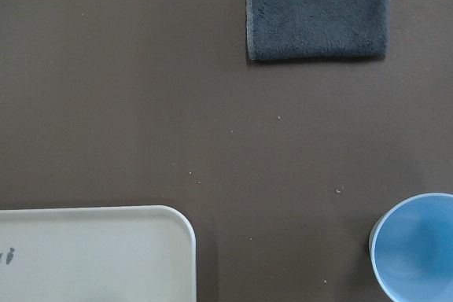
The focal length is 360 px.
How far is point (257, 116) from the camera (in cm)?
33.1
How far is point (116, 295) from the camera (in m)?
0.337
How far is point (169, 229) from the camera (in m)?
0.333
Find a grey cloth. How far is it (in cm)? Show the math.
Pixel: (287, 27)
Endpoints: (246, 28), (388, 28)
Size in pixels = 388 - 246 = 142 px
True size ~ 12.1 cm
Distance from the camera = focal length * true size / size in pixels = 360 * 12.1 / 142 = 30.7 cm
